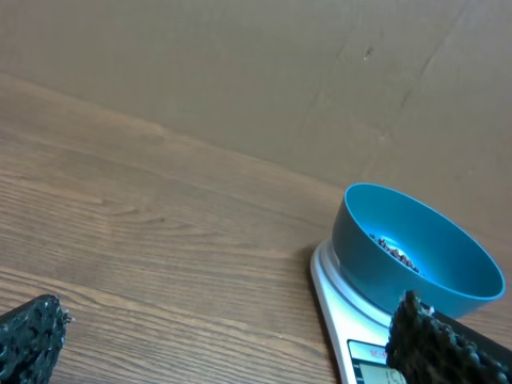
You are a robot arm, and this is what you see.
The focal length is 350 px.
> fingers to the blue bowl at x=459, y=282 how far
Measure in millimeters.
roughly 372 mm
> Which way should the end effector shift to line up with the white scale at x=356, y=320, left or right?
Pretty sure it's right.
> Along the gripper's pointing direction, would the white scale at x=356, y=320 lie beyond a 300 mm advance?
no
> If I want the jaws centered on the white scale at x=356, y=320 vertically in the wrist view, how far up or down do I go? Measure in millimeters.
Go 179 mm down.
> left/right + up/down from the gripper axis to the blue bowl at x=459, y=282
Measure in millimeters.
The gripper should go 243 mm right and 177 mm down.
